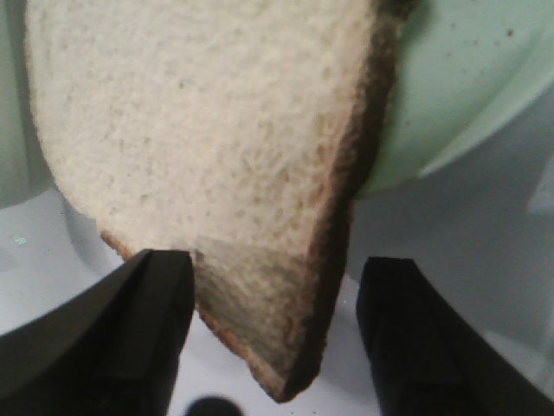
[request] Which lies at the greater depth: pixel (159, 389) or pixel (105, 269)?
[reply] That's pixel (105, 269).
[request] Has pixel (377, 73) got more than 20 cm of space between it and the camera? Reply YES or NO.
[reply] NO.
[request] What's the spatial distance between pixel (159, 389) and pixel (377, 73)?
[reply] I get 8.2 cm.
[request] Give the depth of pixel (419, 171) relative to the camera.
[reply] I'd estimate 12.5 cm.
[request] Find the distance between pixel (66, 147) and the camera.
[reply] 16.9 cm.
[request] Estimate depth: pixel (314, 96).
[reply] The camera is 10.2 cm from pixel (314, 96).
